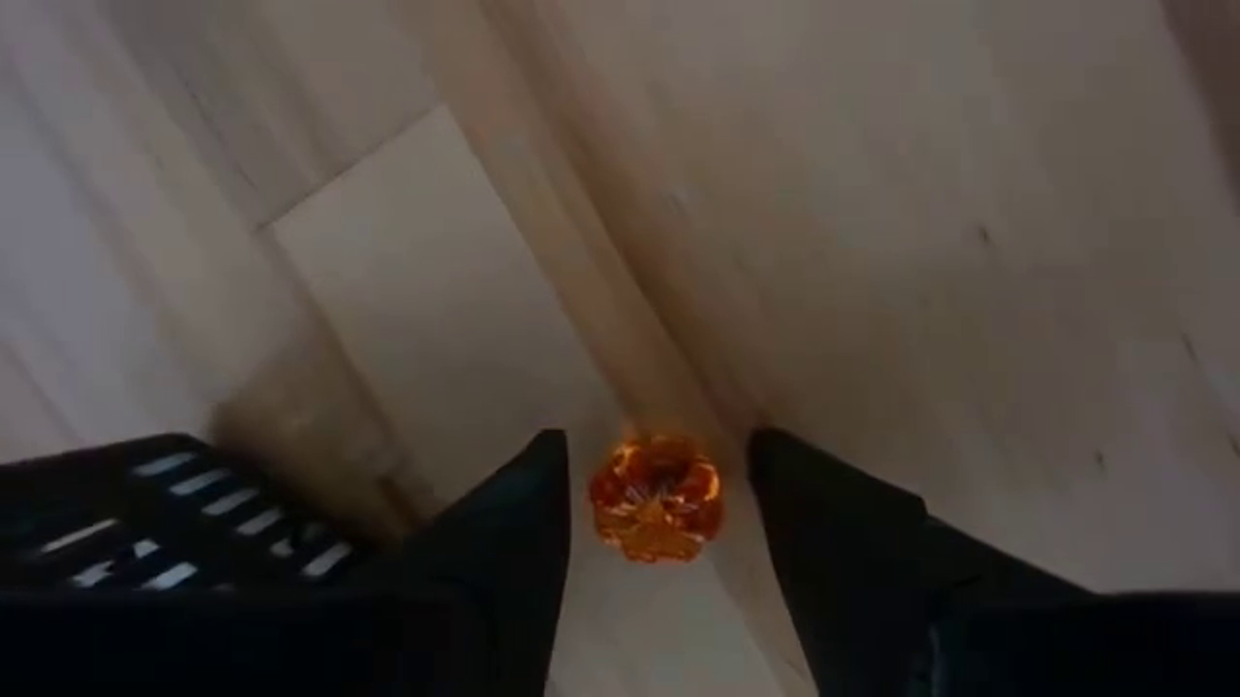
- table position in the image: (930, 233)
